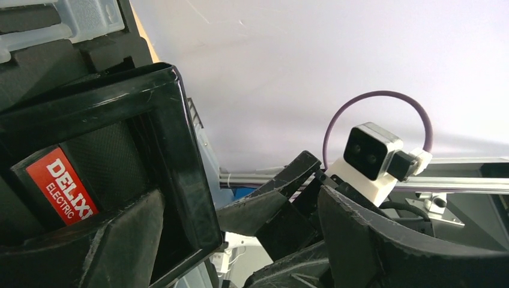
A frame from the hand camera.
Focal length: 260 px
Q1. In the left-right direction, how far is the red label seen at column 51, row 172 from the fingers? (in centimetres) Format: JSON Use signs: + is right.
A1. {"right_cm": -6.6}

